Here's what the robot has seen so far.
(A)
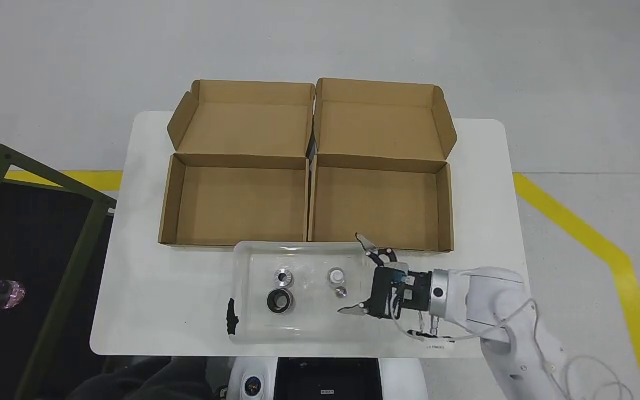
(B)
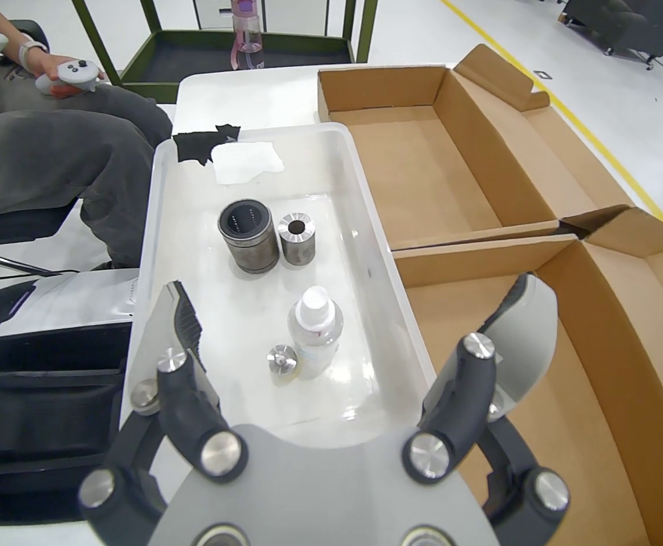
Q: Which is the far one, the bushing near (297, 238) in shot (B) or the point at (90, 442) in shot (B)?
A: The point at (90, 442) in shot (B).
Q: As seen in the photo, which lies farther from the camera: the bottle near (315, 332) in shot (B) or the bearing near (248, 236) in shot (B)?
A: The bearing.
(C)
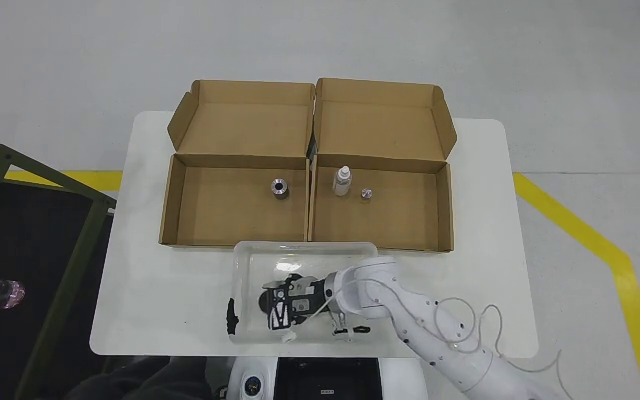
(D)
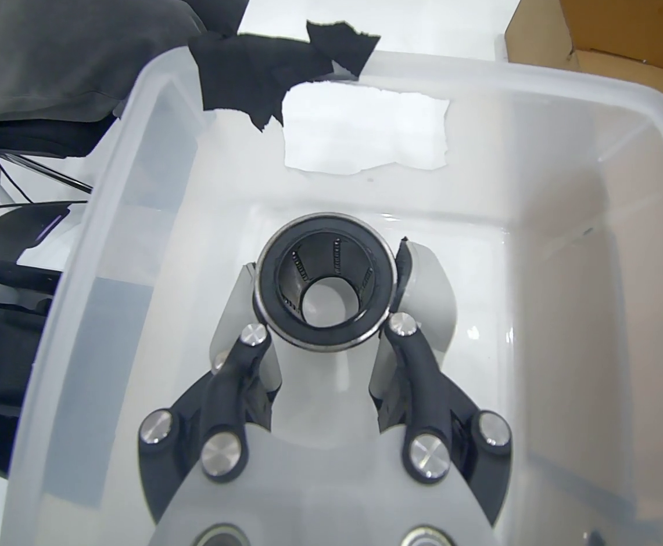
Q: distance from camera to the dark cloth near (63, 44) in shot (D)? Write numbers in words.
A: Twenty-eight centimetres.
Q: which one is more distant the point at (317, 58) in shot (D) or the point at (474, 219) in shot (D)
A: The point at (474, 219) in shot (D).
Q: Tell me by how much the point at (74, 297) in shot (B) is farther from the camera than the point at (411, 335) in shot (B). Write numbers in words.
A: Thirty-five centimetres.
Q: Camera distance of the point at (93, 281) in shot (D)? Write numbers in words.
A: Eight centimetres.
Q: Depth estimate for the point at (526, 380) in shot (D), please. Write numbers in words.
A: Fifteen centimetres.
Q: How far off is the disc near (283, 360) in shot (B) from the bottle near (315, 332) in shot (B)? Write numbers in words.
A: Seven centimetres.
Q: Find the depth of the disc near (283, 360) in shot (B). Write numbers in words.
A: Twenty-three centimetres.
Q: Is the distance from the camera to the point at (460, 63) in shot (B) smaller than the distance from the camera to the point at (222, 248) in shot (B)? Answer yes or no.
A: No.
